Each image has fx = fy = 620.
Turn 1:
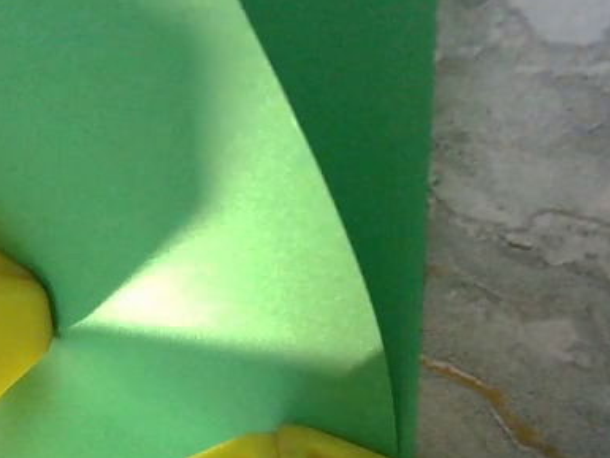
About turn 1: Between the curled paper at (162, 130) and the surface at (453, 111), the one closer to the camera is the surface at (453, 111).
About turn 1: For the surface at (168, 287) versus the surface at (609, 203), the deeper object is the surface at (168, 287).
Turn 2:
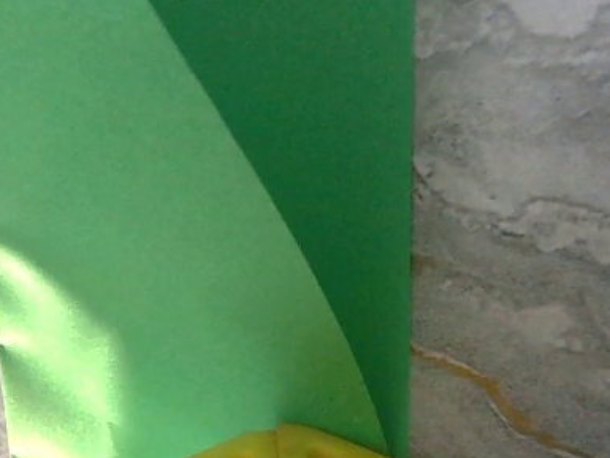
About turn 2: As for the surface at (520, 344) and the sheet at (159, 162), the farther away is the sheet at (159, 162).
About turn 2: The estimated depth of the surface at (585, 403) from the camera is 69 millimetres.
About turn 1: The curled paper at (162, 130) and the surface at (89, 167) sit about 20 millimetres from each other.
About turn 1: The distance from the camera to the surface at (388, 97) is 72 millimetres.
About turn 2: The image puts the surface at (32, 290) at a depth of 122 millimetres.
